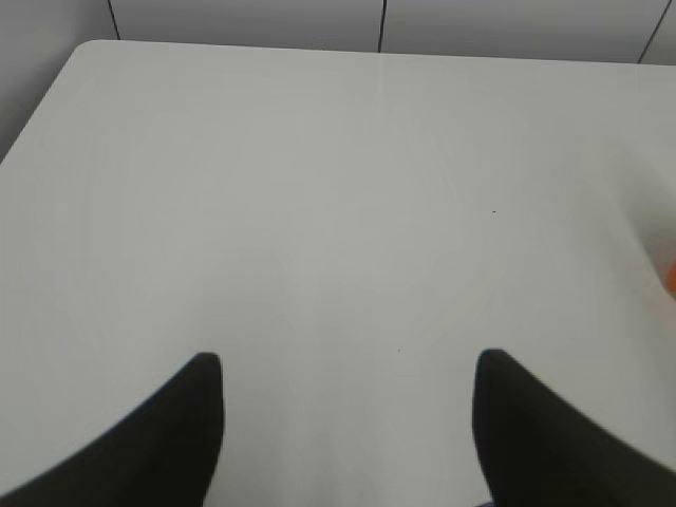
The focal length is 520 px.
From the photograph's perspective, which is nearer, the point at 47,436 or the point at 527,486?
the point at 527,486

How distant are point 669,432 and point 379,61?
519mm

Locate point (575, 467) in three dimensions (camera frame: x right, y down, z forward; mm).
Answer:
(38, 37, 85)

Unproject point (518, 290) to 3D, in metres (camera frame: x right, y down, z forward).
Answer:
(0.150, 0.046, 0.436)

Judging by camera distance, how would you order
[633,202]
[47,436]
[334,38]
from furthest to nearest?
[334,38]
[633,202]
[47,436]

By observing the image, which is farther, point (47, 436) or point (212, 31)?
point (212, 31)

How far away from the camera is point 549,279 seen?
0.45 m

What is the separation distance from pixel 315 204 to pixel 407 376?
0.19m

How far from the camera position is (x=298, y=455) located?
338 mm

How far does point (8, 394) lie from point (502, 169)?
18.56 inches

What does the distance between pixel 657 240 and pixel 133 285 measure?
464 millimetres

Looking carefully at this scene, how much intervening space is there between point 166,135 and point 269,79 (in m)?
0.16

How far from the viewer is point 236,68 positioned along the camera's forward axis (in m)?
0.66

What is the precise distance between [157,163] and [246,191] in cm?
10.1

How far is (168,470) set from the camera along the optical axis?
0.10 metres

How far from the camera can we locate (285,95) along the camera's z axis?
2.044 feet

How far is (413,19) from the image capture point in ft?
2.40

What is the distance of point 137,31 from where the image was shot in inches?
30.06

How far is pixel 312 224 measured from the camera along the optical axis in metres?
0.48

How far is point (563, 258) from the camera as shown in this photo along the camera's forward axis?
0.46 m

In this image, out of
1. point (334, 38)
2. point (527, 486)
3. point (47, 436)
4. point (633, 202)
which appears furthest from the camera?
point (334, 38)

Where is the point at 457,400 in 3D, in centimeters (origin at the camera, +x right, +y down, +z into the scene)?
(8.4, 11.6, 36.7)

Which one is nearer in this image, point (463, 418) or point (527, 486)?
point (527, 486)
